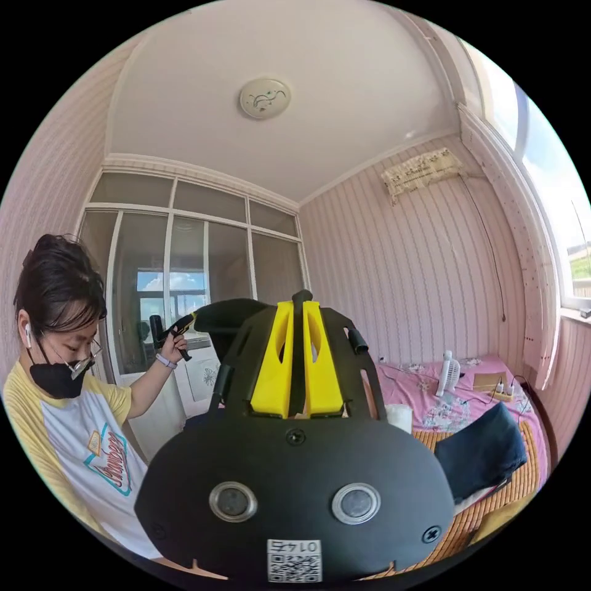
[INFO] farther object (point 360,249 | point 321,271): point 321,271
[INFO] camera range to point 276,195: 2.36 meters
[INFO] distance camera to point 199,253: 1.65 meters
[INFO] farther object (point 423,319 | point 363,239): point 363,239
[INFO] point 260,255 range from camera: 2.23 meters
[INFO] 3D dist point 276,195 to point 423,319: 2.60 meters
